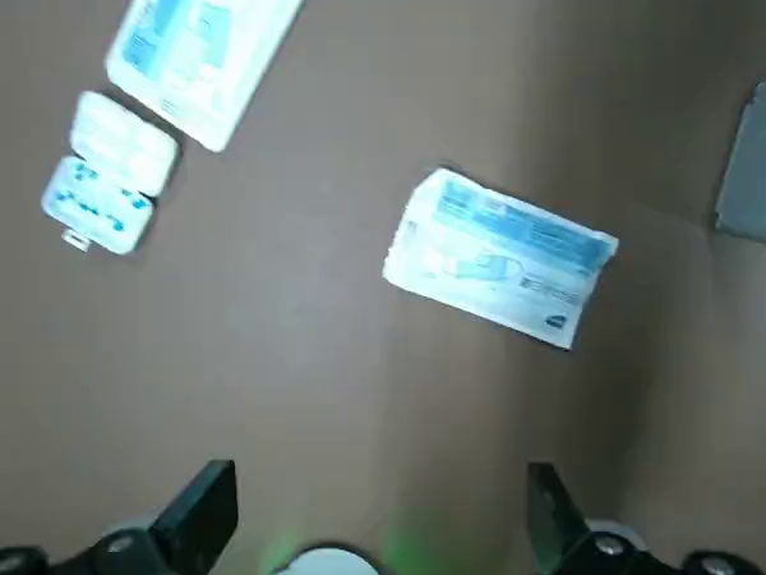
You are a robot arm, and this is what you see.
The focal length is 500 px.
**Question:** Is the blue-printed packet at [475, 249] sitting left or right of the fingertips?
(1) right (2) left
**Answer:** 1

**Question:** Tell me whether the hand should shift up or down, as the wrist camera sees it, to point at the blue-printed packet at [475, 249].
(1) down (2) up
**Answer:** 2

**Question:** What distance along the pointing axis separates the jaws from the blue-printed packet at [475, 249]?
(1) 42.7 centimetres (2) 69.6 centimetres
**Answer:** 1

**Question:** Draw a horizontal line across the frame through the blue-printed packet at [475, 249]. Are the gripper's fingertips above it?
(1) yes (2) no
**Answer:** 2

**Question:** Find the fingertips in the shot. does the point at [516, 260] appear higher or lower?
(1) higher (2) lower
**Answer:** 1

